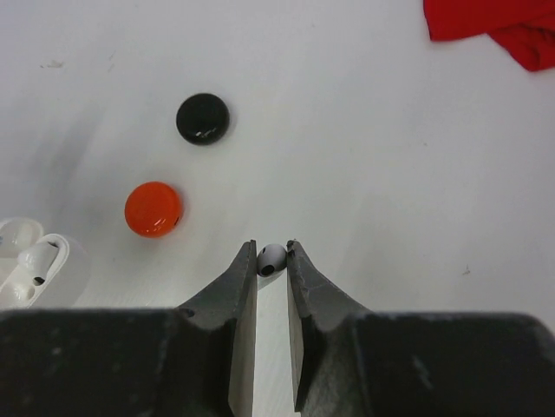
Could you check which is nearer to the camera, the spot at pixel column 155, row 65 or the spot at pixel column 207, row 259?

spot at pixel column 207, row 259

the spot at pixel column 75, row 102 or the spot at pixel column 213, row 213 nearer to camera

spot at pixel column 213, row 213

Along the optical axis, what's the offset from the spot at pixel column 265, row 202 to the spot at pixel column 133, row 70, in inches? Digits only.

2.2

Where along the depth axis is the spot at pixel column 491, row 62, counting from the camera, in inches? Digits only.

11.5

